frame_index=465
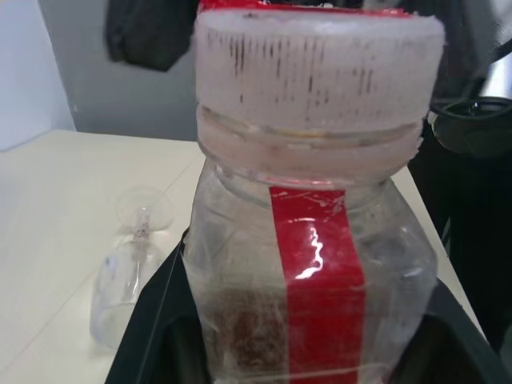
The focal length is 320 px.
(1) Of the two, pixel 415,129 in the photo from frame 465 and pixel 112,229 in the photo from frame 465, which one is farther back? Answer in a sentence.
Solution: Ranking pixel 415,129 in the photo from frame 465 and pixel 112,229 in the photo from frame 465 by depth, the farther comes out as pixel 112,229 in the photo from frame 465.
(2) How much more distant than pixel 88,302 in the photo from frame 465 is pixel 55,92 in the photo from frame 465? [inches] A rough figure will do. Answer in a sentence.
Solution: Measured from the camera, pixel 55,92 in the photo from frame 465 sits behind pixel 88,302 in the photo from frame 465 by 18 inches.
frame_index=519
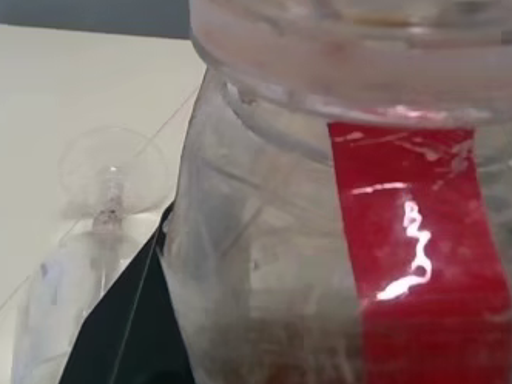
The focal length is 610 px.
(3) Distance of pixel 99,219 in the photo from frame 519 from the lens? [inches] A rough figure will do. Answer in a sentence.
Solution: The image puts pixel 99,219 in the photo from frame 519 at a depth of 15 inches.
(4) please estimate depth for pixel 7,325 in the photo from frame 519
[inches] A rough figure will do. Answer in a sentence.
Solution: Measured from the camera, pixel 7,325 in the photo from frame 519 is 14 inches away.
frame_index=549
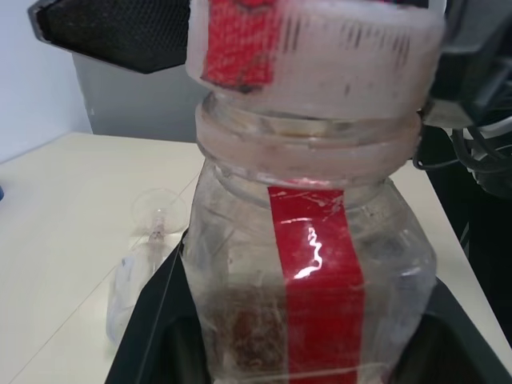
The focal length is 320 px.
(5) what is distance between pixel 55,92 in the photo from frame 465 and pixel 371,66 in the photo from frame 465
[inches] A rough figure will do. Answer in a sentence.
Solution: The 3D distance between pixel 55,92 in the photo from frame 465 and pixel 371,66 in the photo from frame 465 comes to 35 inches.
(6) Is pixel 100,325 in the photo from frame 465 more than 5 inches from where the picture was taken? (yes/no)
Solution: Yes.
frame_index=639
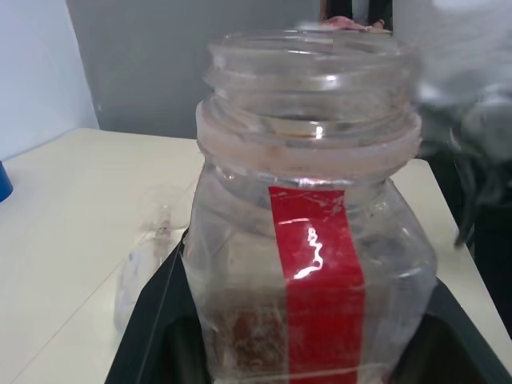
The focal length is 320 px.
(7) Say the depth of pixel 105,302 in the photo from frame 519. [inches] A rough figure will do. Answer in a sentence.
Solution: Pixel 105,302 in the photo from frame 519 appears at a camera distance of 3 inches.
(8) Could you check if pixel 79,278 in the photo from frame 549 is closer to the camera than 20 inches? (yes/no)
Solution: Yes.
